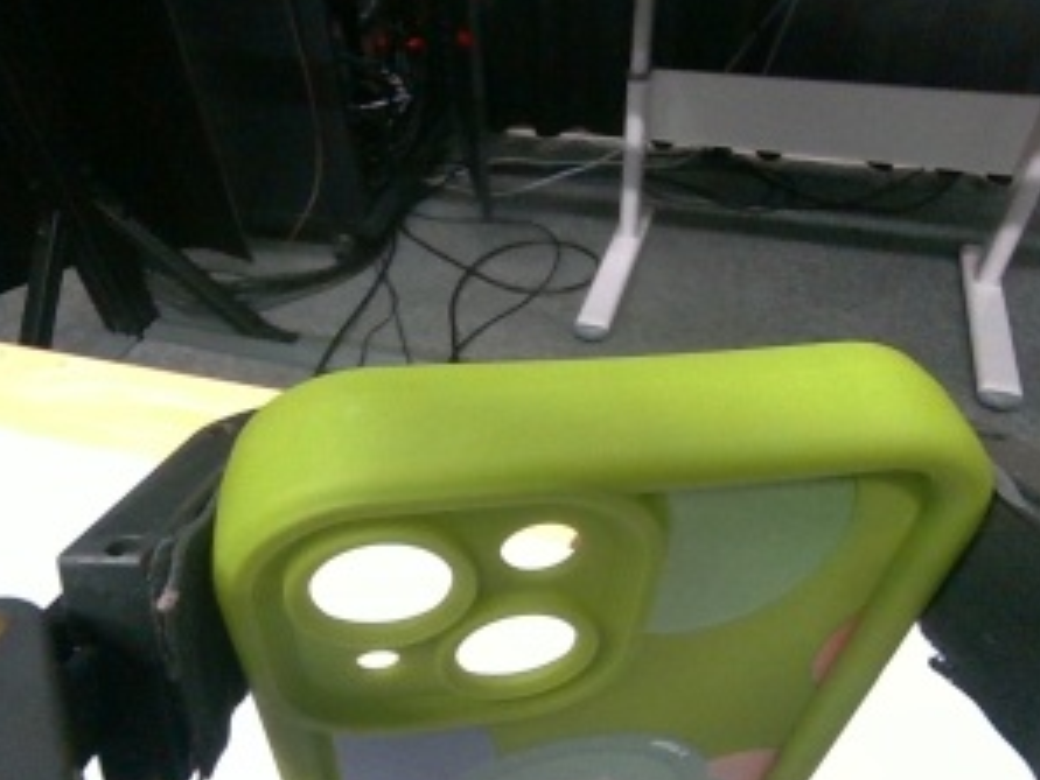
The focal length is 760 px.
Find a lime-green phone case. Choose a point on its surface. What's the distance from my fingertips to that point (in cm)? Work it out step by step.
Where the fingertips would meet: pixel (573, 451), depth ≈ 11.2 cm
Lime-green phone case: pixel (583, 568), depth ≈ 7.3 cm
Forward = object depth - fingertip depth = 7.3 - 11.2 = -3.9 cm
Right of the fingertips ≈ -0.2 cm
Down from the fingertips ≈ 0.9 cm
Distance = √(forward² + right² + down²) = √((-3.9)² + (-0.2)² + 0.9²) = 4.0 cm
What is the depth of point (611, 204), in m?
1.892
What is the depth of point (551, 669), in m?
0.080
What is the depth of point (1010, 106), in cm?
137.1
